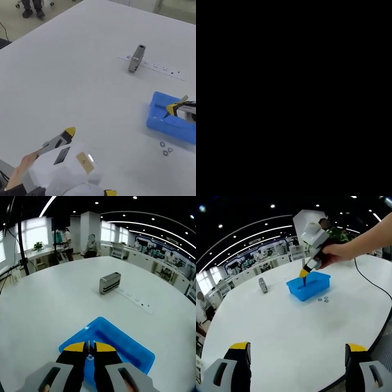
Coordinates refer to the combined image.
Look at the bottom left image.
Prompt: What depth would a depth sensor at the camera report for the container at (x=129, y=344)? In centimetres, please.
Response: roughly 15.6 cm

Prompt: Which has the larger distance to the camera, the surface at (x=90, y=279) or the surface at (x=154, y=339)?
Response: the surface at (x=90, y=279)

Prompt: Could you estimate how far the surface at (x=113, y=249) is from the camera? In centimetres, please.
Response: roughly 257.4 cm

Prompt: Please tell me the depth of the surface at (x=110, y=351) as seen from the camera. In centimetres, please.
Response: roughly 7.3 cm

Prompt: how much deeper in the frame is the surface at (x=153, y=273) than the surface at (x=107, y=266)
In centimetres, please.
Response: roughly 173.1 cm

